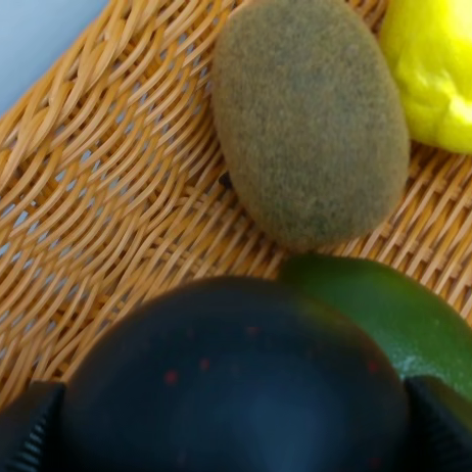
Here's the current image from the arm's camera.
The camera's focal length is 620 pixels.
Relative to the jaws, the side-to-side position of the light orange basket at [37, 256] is 5.5 centimetres left.
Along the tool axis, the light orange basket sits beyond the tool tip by 6.5 centimetres.
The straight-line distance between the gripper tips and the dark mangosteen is 4.4 centimetres.
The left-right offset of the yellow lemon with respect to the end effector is 6.6 centimetres right.
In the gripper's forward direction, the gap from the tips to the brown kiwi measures 6.4 centimetres.
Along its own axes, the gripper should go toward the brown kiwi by 2.3 centimetres right and 4.4 centimetres up.
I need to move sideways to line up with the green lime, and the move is 4.2 centimetres right.
